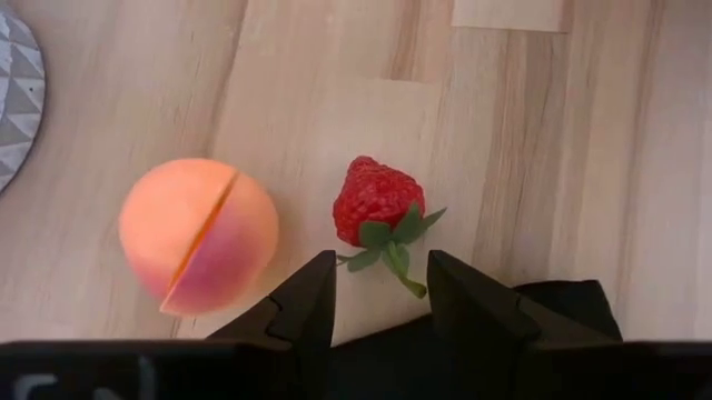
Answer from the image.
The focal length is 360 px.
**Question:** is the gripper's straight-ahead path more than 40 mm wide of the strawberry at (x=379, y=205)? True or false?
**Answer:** false

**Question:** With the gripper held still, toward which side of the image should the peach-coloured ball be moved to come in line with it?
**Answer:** right

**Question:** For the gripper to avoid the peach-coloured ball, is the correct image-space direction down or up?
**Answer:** down

